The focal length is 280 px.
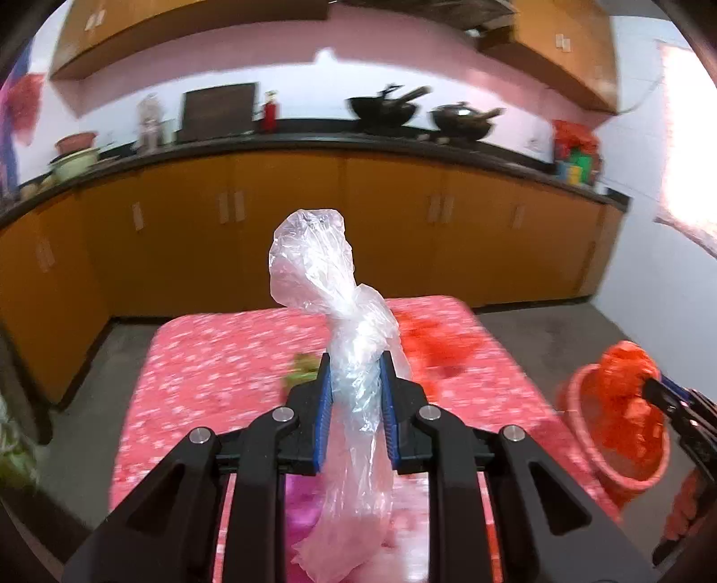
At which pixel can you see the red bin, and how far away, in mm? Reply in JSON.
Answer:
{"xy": [577, 403], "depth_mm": 290}

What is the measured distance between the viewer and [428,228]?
3.388ft

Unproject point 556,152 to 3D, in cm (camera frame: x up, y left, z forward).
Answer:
(97.8, -138.9, 138.1)

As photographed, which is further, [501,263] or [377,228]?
[501,263]

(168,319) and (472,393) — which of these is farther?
(168,319)

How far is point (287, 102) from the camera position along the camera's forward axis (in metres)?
1.131

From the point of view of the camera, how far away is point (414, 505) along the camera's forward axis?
0.582 feet

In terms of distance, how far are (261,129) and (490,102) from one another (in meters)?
1.337

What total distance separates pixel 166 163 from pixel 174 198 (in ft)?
0.451

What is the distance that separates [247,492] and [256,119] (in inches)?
59.64

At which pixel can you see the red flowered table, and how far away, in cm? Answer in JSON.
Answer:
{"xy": [216, 372], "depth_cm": 32.2}

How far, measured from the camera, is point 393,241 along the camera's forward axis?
3.409 ft

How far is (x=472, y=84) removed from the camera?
3.898ft

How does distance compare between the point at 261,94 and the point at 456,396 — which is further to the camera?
the point at 261,94

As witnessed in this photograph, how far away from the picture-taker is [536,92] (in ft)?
3.983

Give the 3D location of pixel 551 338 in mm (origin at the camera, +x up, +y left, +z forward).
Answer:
(-246, -1038, 1208)

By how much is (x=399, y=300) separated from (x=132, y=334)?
1.259m

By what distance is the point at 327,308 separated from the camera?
0.130 metres

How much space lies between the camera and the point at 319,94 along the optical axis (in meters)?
1.139

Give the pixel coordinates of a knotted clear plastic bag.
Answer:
(331, 288)
